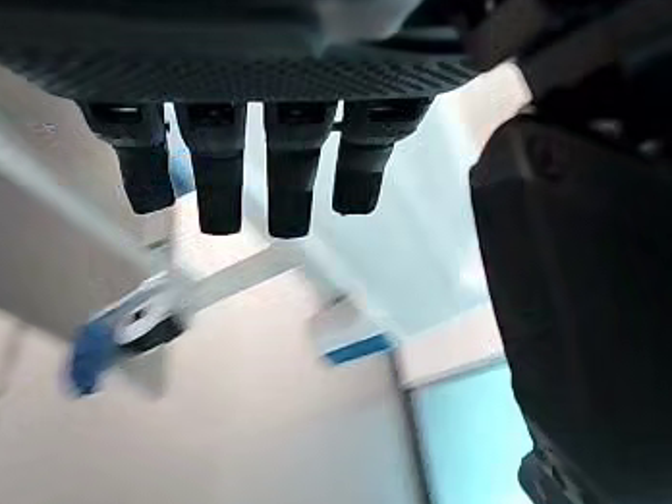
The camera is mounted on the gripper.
What depth would a depth sensor at the camera report for the point at (483, 190)? Measure in centimetres.

6.5 cm

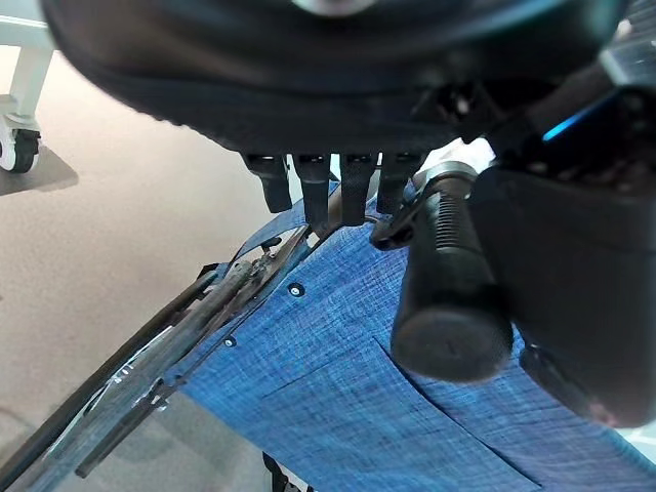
What depth would a depth sensor at the camera report for the point at (519, 209)? Measure in centimetres.

5.1 cm

